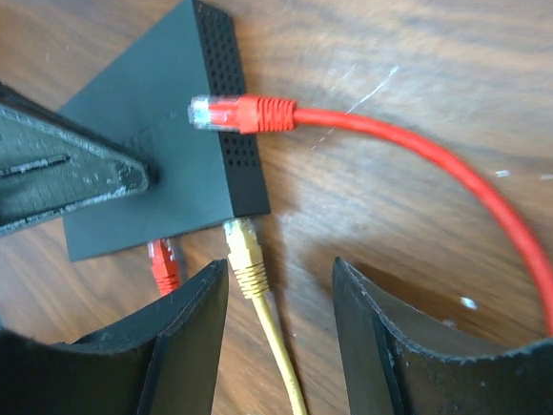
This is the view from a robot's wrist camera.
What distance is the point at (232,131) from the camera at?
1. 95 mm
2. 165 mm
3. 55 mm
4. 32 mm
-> 2
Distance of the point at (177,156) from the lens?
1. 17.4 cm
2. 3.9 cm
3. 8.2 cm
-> 1
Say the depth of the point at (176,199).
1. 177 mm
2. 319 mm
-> 1
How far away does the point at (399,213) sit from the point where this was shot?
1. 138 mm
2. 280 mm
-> 1
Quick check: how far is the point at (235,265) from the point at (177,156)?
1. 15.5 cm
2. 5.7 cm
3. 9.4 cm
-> 2
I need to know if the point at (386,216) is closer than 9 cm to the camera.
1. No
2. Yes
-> 1
